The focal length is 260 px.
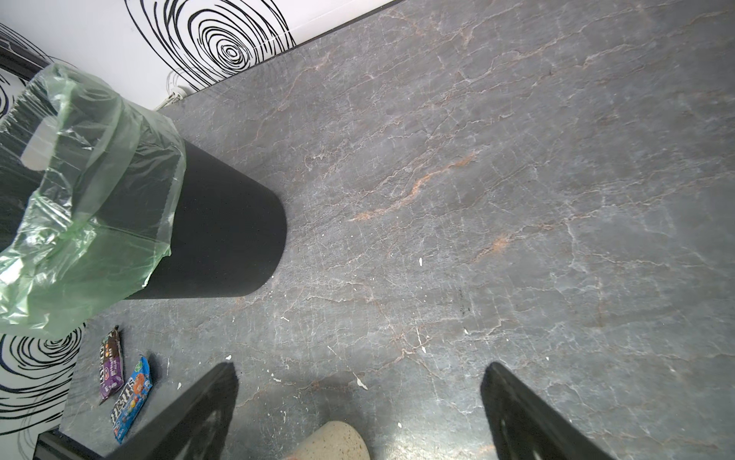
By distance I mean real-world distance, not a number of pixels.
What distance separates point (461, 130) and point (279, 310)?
33.4cm

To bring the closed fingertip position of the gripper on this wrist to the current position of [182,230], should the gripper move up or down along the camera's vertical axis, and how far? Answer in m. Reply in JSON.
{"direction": "up", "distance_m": 0.049}

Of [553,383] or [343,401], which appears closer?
[553,383]

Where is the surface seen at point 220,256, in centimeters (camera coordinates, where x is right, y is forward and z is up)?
(-16.3, 30.1, -2.9)

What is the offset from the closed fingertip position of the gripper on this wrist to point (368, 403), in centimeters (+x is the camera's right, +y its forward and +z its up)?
(0.8, 19.7, -13.4)

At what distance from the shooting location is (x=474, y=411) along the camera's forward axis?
250 millimetres

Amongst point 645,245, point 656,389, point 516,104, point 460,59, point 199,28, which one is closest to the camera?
point 656,389

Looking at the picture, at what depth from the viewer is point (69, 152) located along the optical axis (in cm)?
17.7

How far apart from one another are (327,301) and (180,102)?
62.2 cm

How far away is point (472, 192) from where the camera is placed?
0.968 ft

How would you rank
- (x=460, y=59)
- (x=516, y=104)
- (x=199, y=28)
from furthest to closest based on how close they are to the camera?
1. (x=199, y=28)
2. (x=460, y=59)
3. (x=516, y=104)

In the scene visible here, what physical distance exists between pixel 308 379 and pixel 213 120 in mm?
517

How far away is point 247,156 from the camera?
1.564 ft

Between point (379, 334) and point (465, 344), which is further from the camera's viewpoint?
point (379, 334)

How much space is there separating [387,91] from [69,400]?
865mm

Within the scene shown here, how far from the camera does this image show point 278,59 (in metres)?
0.502

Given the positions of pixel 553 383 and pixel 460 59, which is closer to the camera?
pixel 553 383

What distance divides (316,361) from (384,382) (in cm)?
9.3

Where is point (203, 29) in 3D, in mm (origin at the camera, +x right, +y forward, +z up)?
(-309, 507, 367)

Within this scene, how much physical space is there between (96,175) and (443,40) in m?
0.407

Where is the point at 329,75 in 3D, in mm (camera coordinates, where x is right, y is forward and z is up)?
(-53, 433, 242)

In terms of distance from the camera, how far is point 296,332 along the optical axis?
351mm

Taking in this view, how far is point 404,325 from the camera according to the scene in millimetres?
294

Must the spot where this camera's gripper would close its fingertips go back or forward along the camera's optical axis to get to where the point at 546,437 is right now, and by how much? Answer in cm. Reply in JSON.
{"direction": "back", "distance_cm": 3.1}

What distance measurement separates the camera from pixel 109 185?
19.3cm

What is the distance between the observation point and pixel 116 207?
7.84 inches

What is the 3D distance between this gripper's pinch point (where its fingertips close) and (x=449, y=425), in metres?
0.225
